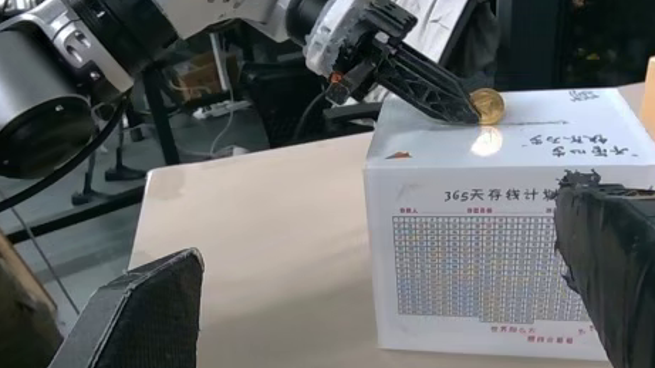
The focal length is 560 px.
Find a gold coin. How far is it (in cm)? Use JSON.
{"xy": [486, 100], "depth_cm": 36.6}
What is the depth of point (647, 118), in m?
0.494
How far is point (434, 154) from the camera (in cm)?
33.9
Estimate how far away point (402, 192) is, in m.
0.338
